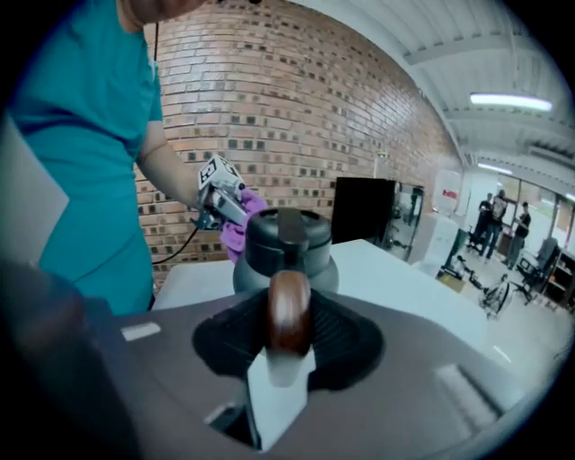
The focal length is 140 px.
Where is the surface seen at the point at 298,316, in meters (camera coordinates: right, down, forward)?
(0.006, 0.061, 0.081)

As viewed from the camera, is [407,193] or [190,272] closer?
[190,272]

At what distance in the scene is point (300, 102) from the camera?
1.988 feet

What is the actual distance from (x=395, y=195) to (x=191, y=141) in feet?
3.173

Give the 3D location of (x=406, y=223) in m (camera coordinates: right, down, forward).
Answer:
(0.615, -0.010, 0.584)

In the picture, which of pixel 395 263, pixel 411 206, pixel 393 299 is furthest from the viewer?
pixel 411 206

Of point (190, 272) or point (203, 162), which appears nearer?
point (190, 272)

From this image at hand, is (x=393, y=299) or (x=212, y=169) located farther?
(x=393, y=299)

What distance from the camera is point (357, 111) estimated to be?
0.724m

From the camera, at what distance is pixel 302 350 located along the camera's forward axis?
7.4cm

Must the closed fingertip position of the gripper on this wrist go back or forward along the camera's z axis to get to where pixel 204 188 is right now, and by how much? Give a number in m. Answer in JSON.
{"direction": "forward", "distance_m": 0.122}

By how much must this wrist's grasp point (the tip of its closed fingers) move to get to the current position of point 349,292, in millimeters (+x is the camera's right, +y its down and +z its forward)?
(170, 128, 220)

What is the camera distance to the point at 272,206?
76.4cm

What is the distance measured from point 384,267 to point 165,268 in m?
1.142

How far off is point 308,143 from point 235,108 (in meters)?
0.432

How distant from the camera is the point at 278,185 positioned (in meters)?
0.734

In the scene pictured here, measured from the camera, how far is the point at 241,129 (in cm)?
57.2

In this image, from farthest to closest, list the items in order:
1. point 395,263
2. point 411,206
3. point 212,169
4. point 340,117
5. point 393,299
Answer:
1. point 340,117
2. point 411,206
3. point 395,263
4. point 393,299
5. point 212,169

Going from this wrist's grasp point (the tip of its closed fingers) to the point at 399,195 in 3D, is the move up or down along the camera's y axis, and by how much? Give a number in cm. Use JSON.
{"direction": "up", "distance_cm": 18.5}

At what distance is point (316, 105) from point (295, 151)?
0.326 meters

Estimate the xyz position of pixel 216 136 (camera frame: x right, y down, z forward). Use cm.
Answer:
(-35.2, -43.3, 54.4)

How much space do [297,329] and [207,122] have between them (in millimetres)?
815

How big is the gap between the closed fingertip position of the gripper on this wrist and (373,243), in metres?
0.649

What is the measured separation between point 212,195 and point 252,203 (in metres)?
0.088

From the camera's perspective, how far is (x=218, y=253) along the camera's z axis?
74.5 centimetres

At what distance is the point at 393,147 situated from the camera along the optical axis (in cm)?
93.8

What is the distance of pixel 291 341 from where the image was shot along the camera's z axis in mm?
74
